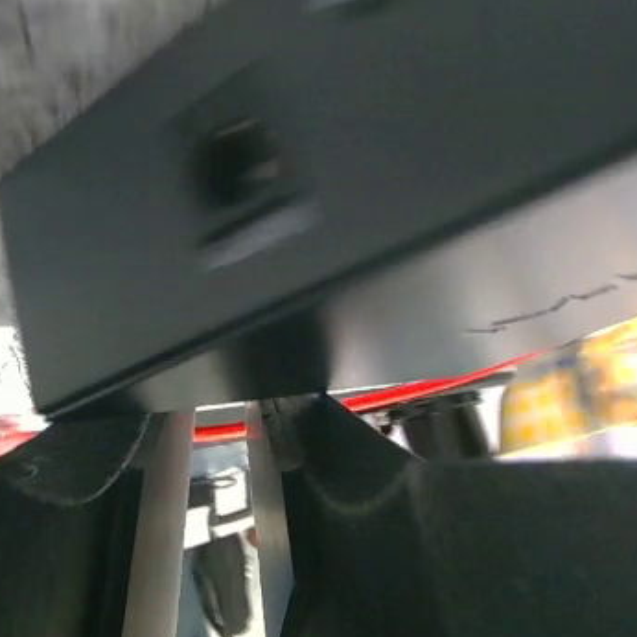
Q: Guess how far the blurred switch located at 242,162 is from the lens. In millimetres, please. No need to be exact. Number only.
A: 60
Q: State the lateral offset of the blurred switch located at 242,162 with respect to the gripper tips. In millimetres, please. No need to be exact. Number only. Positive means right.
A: 3
